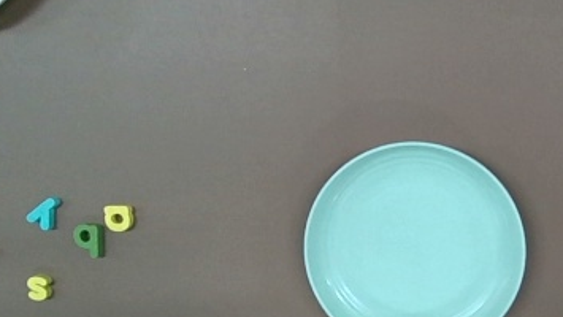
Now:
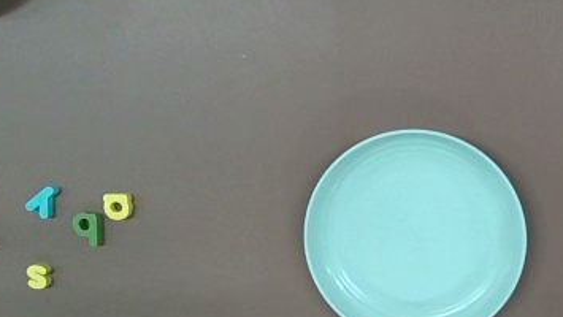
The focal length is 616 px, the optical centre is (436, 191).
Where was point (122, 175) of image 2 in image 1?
[124, 187]
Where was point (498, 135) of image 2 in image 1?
[497, 147]
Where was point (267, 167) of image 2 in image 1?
[267, 179]
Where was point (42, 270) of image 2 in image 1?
[42, 281]
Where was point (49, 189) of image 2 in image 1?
[51, 201]
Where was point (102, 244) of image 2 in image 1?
[102, 256]
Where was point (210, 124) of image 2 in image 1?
[211, 136]
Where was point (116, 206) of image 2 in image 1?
[117, 218]
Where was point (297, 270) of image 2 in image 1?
[297, 281]
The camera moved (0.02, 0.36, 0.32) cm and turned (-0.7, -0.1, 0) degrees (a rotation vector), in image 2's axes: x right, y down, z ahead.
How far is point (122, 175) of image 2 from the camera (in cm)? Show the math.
Match in image 1: (124, 187)
Lens distortion: small
With the camera's turn undone = (124, 187) rotated by (0.7, 0.1, 0) degrees = (125, 179)
Parallax in y = 179 - 175 = 4 px, too small to triangulate
Estimated depth ~ 57.7 cm
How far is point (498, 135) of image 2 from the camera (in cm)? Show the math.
Match in image 1: (497, 147)
Lens distortion: small
With the camera's turn undone = (497, 147) rotated by (0.7, 0.1, 0) degrees = (498, 139)
Parallax in y = 139 - 135 = 4 px, too small to triangulate
Estimated depth ~ 54.9 cm
